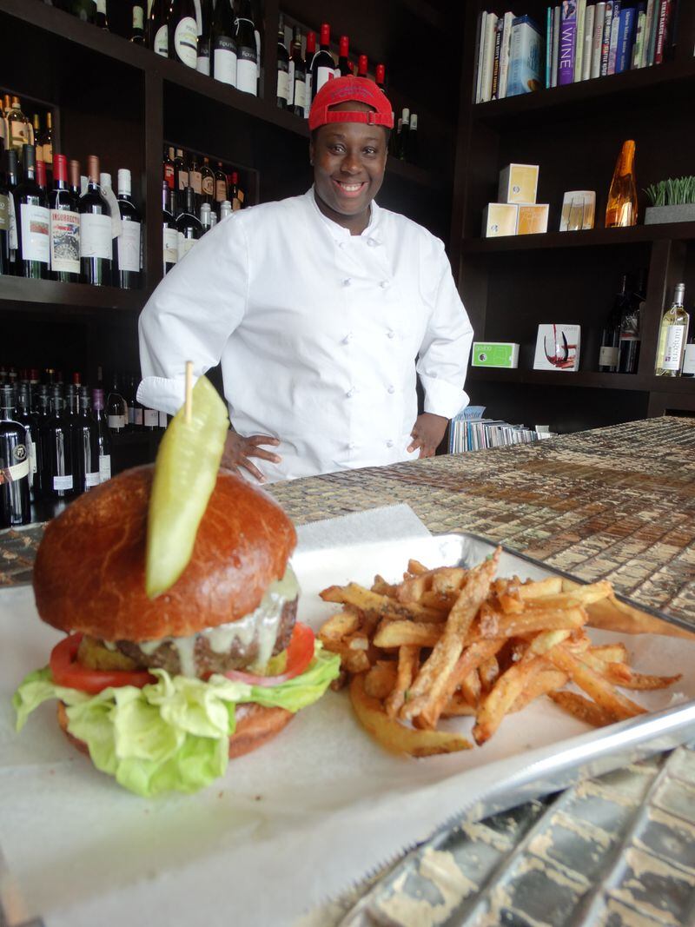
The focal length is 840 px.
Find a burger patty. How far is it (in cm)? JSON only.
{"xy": [206, 651], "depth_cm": 36.9}
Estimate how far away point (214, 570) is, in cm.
34.9
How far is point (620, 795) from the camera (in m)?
0.314
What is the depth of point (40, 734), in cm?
35.6
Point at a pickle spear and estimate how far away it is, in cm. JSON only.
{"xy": [183, 486], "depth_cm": 31.6}
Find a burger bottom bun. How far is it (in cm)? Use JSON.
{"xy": [239, 741], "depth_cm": 35.1}
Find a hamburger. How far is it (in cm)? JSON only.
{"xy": [171, 638], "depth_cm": 36.1}
